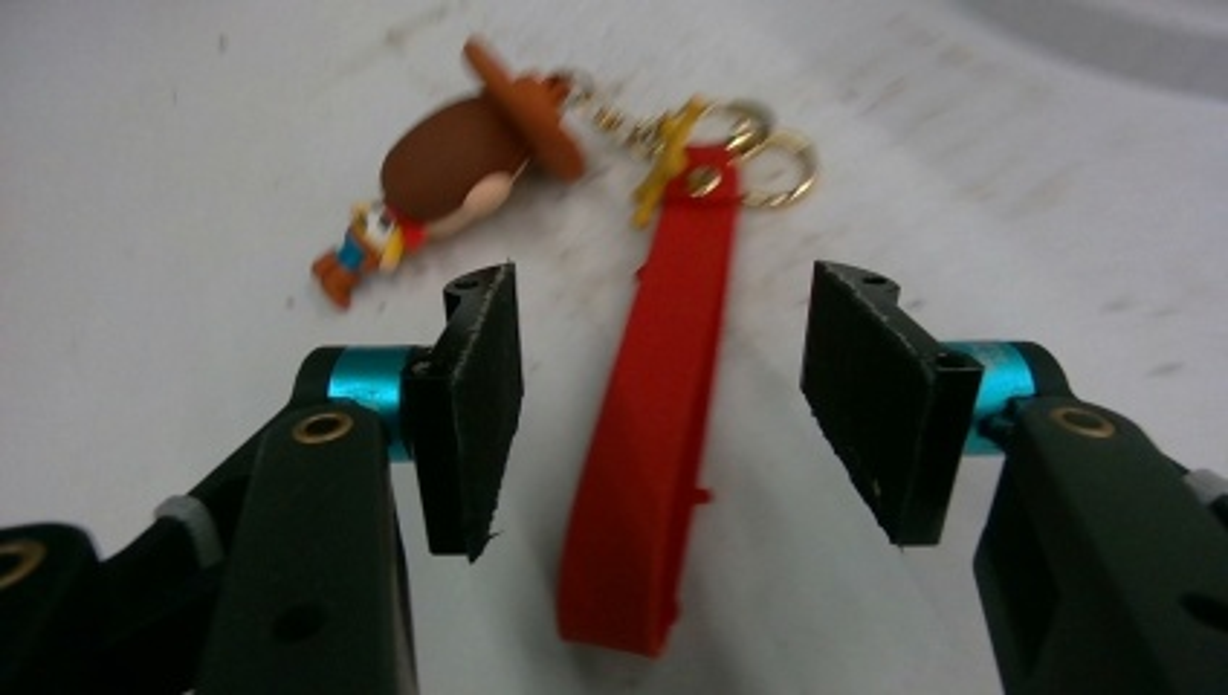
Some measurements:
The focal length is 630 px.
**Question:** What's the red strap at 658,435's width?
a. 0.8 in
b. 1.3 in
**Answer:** a.

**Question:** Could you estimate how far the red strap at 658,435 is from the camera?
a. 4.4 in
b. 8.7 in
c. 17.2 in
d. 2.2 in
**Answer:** a.

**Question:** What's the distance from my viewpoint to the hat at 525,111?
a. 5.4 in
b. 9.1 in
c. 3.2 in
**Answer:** a.

